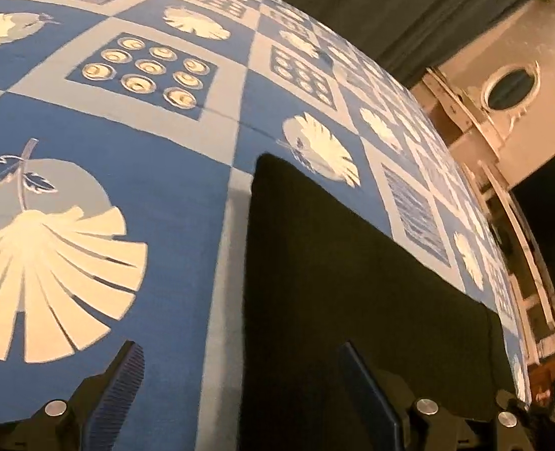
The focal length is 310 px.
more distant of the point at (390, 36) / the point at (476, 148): point at (390, 36)
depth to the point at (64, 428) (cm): 5.0
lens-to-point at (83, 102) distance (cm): 21.0
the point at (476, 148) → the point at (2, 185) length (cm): 261.1
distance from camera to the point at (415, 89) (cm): 270.5
